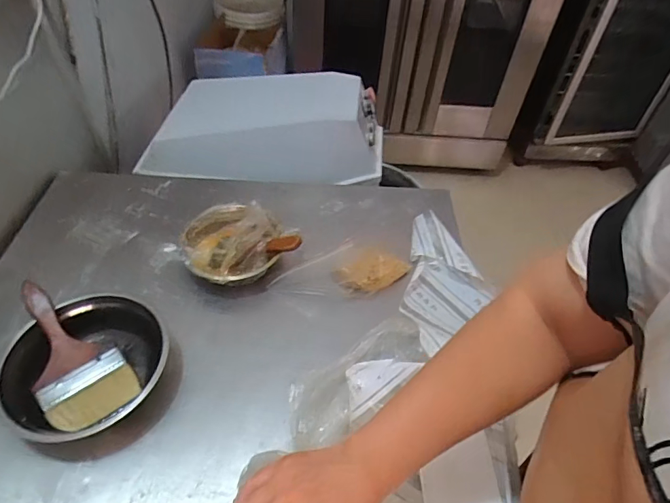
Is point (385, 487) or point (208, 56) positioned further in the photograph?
point (208, 56)

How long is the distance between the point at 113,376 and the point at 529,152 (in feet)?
6.78

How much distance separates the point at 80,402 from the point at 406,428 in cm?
42.0

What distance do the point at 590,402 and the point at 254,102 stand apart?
43.30 inches

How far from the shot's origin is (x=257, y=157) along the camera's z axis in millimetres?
1070

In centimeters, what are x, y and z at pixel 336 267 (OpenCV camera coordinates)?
(0.3, 2.5, 68.1)

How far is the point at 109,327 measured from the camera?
624 millimetres

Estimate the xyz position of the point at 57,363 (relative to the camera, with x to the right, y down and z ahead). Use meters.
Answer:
(-0.359, 0.144, 0.567)

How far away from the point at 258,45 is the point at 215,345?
1.54 m

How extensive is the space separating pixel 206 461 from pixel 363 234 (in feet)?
1.49

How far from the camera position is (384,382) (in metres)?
0.54

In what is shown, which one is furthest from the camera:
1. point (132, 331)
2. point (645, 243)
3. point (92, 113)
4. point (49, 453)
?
point (92, 113)

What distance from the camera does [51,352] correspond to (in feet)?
1.87

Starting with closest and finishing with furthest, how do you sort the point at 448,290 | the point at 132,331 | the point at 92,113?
the point at 132,331, the point at 448,290, the point at 92,113

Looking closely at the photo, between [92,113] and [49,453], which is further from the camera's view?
[92,113]

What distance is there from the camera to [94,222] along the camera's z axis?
0.79 metres

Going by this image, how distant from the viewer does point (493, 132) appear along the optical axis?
200.7 centimetres

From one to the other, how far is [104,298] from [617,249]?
60.8 centimetres

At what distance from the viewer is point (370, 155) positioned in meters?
1.09

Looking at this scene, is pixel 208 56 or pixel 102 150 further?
pixel 208 56

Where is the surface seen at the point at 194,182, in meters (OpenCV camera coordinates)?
(-0.282, -0.139, 0.882)

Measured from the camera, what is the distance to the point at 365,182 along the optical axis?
1041 millimetres

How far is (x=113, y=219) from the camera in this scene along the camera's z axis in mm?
798
